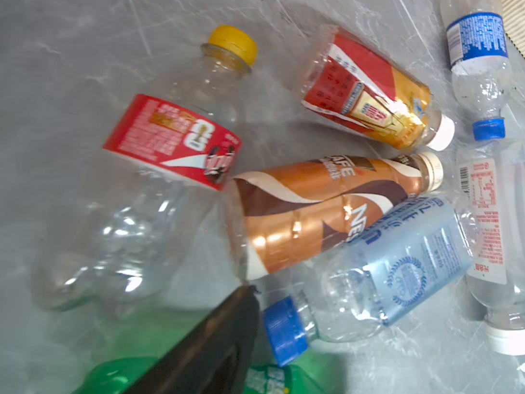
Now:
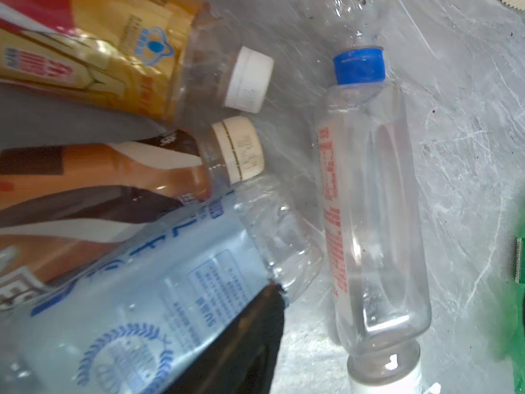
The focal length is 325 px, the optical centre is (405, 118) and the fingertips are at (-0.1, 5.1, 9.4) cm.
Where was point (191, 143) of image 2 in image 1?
[414, 163]
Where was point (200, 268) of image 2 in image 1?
[436, 233]
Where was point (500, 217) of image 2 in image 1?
out of view
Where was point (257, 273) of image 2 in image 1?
[460, 242]
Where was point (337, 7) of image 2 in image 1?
[489, 93]
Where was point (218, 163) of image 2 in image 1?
[426, 177]
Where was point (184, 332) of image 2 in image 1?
[430, 268]
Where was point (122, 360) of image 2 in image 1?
[406, 277]
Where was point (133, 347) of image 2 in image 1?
[410, 270]
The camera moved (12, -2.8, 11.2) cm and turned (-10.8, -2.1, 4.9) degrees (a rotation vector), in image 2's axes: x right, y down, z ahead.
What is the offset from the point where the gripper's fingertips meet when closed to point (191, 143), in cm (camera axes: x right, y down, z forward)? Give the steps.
In image 1: (414, 163)
Lens distortion: small
With the camera's turn undone = (414, 163) rotated by (10.8, 2.1, -4.9) degrees = (427, 100)
Shift in x = 427 − 191 = 236 px
Pixels from centre = 427 − 405 = 22 px
Depth = (focal length × move right − pixels from centre × move ahead) ÷ shift = (325 × 12 − 22 × 11.2) ÷ 236 = (3900 − 246.4) ÷ 236 = 3653.6 ÷ 236 = 15.5 cm
Right of the camera = (x − centre x) × depth ÷ focal length = (191 − 405) × 15.5 ÷ 325 = -10.2 cm
Down from the camera = (y − centre y) × depth ÷ focal length = (143 − 118) × 15.5 ÷ 325 = 1.2 cm
Offset = (right, down, depth) − fingertips = (-10.2, 1.2, 15.5) − (-0.1, 5.1, 9.4) = (-10.1, -3.9, 6.1) cm
Between the fingers? no
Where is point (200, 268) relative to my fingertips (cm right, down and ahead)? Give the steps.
In image 1: (436, 233)
Lens distortion: small
With the camera's turn undone = (436, 233) rotated by (10.8, 2.1, -4.9) degrees = (453, 165)
Shift in x = 453 − 200 = 253 px
Pixels from centre = 453 − 405 = 48 px
Depth = (focal length × move right − pixels from centre × move ahead) ÷ shift = (325 × 12 − 48 × 11.2) ÷ 253 = (3900 − 537.6) ÷ 253 = 3362.4 ÷ 253 = 13.3 cm
Right of the camera ≈ -8.3 cm
Down from the camera ≈ 5.8 cm
Offset = (right, down, depth) − fingertips = (-8.3, 5.8, 13.3) − (-0.1, 5.1, 9.4) = (-8.2, 0.7, 3.9) cm
Between the fingers? no
